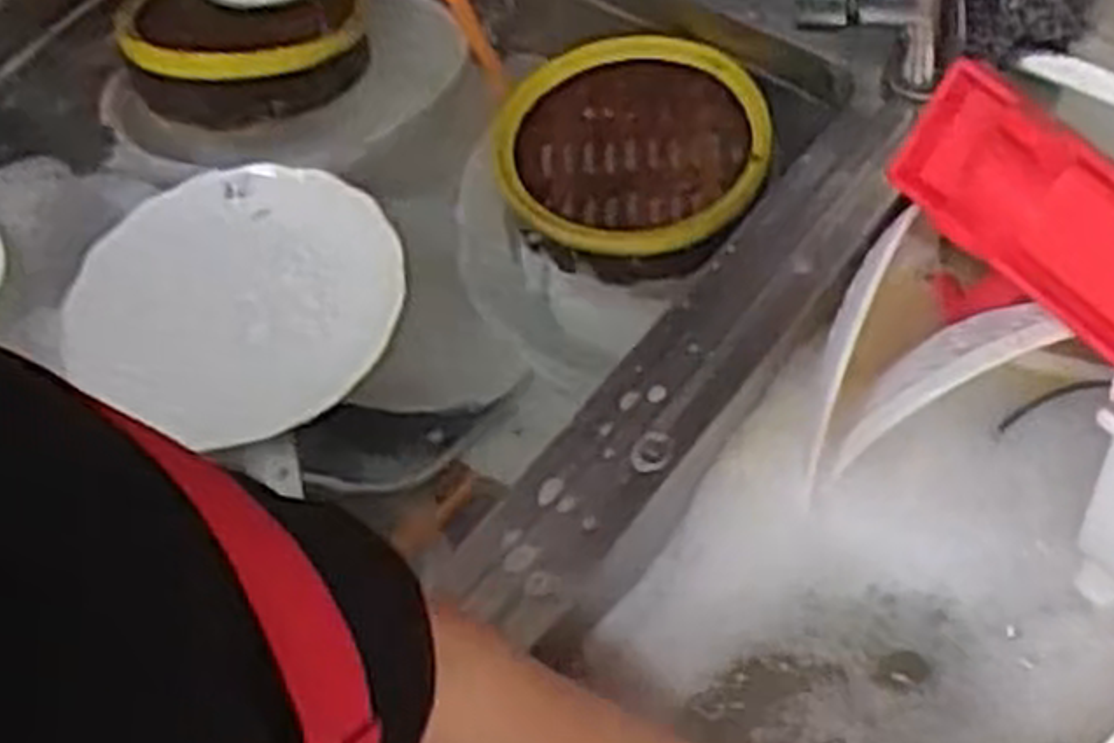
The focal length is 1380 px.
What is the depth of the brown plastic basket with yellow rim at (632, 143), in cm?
83.6
